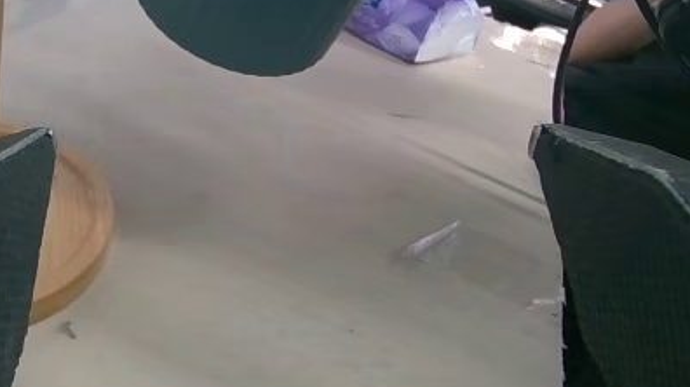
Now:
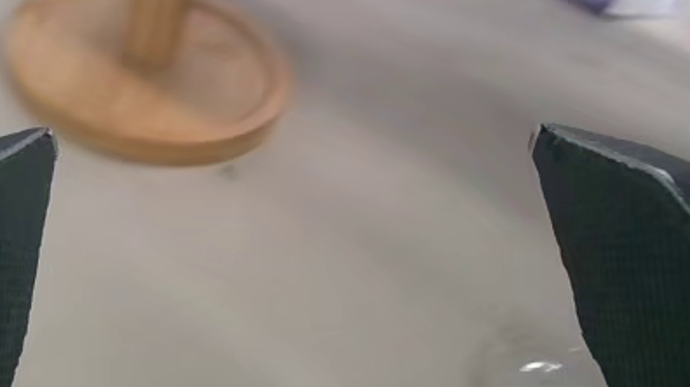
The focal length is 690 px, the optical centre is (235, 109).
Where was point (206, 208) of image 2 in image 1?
[44, 381]
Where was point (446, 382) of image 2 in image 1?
out of view
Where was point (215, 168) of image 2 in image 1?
[49, 328]
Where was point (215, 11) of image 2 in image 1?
hidden
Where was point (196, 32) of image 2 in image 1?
hidden
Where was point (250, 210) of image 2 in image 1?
[92, 370]
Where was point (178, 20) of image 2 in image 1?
out of view
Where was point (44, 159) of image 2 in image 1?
on the gripper
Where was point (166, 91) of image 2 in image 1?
out of view
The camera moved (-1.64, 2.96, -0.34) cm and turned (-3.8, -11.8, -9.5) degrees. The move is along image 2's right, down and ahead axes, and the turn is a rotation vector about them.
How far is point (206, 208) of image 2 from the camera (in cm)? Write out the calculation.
Match in image 1: (44, 381)
Lens distortion: small
With the camera's turn undone = (44, 381) rotated by (3.8, 11.8, 9.5) degrees = (157, 298)
Disparity in y = 298 - 208 = 90 px
Pixels from centre = 298 - 109 = 189 px
Depth = (focal length × move down - pixels from centre × move ahead) / disparity = (690 × 2.96 - 189 × (-0.34)) / 90 = (2042.4 - (-64.26)) / 90 = 2106.66 / 90 = 23.4 cm
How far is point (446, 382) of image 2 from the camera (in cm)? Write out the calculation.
Match in image 1: out of view, so can't triangulate
Depth by eye ≈ 19.2 cm
